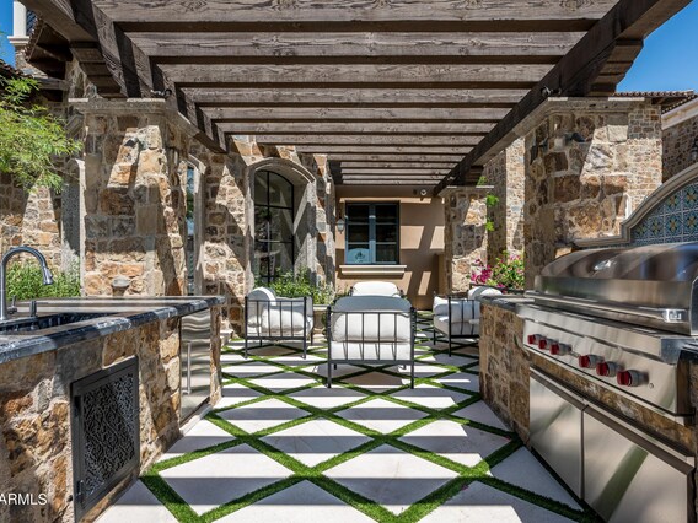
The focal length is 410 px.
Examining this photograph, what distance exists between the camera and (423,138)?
5.26m

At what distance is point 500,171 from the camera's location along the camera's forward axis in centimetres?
937

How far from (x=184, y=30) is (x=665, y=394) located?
328cm

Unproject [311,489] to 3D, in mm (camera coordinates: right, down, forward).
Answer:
(-188, 1149, 2053)

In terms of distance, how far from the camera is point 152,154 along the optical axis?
126 inches

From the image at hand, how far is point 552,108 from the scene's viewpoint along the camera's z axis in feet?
9.95

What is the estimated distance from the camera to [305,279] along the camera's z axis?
6.41 meters

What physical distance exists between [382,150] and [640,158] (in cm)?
619

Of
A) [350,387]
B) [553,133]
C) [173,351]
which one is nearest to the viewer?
[173,351]

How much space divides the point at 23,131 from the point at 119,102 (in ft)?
7.72

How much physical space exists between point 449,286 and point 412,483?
547 centimetres

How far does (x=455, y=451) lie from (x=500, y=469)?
0.97 feet

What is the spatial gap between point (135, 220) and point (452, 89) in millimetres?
2865

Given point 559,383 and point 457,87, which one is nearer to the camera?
point 559,383

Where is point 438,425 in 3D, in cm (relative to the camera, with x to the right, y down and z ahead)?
(62, 114, 281)

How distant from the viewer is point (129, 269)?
322cm

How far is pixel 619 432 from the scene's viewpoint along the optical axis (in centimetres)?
153

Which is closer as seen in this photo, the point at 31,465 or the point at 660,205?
the point at 31,465

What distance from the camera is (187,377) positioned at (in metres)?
2.73

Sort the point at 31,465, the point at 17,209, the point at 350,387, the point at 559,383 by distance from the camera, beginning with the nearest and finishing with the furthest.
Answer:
the point at 31,465 < the point at 559,383 < the point at 350,387 < the point at 17,209

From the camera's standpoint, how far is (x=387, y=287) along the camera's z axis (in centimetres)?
603

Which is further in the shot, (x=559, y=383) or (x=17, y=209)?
(x=17, y=209)

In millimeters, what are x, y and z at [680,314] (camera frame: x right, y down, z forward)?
(1085, 175, 1322)
